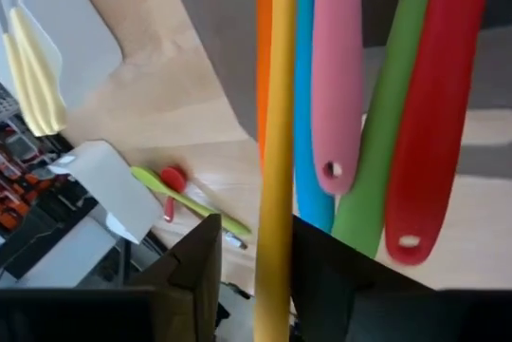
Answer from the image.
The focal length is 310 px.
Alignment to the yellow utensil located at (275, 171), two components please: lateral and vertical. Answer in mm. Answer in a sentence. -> Aiming the tool tip at the yellow utensil located at (275, 171) without moving forward requires 6 mm to the right and 24 mm up.
